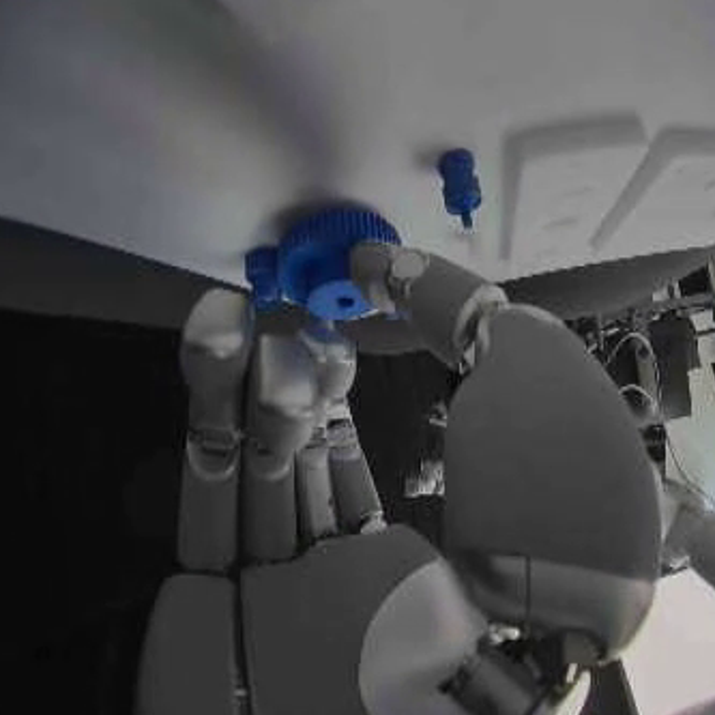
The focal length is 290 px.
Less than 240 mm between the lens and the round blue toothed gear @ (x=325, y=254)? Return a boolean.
True
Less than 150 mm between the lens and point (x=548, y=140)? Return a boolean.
True
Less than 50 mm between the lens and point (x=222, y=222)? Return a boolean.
False
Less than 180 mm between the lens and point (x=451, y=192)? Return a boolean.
True
